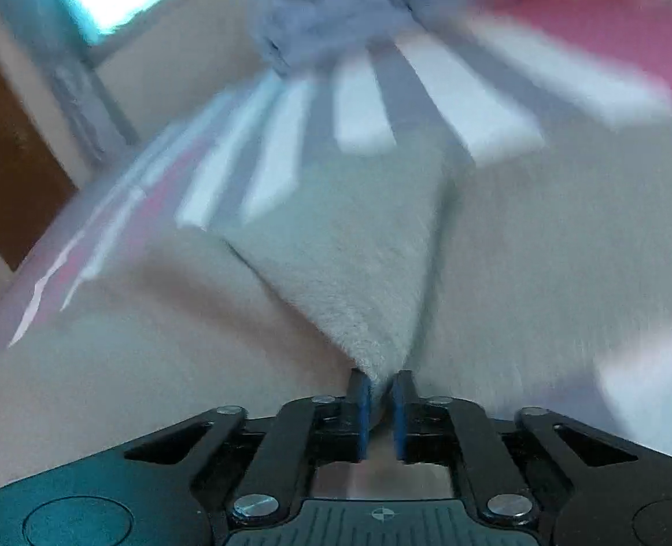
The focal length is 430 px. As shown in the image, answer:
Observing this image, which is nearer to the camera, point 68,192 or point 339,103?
point 339,103

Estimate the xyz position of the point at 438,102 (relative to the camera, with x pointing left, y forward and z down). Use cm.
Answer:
(-10.2, 41.7, -17.7)

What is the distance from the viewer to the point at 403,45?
0.673 m

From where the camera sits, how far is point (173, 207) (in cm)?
54.9

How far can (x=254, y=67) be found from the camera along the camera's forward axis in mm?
1591

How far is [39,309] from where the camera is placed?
0.579 m

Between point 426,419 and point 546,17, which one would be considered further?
point 546,17

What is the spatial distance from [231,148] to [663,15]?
67.1cm

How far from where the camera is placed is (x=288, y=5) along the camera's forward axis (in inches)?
29.76

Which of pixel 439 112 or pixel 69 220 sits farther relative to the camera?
pixel 69 220

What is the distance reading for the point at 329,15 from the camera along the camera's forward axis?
75.5cm

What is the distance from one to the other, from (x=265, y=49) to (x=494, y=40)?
49.1 cm

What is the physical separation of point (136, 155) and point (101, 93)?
765 millimetres

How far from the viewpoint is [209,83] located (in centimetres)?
162.1

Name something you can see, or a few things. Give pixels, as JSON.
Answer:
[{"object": "sweatpants", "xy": [361, 270]}]

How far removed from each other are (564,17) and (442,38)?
8.01 inches

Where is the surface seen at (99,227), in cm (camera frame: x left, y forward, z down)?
(44.0, 71.6, -8.3)

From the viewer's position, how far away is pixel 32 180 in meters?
1.771
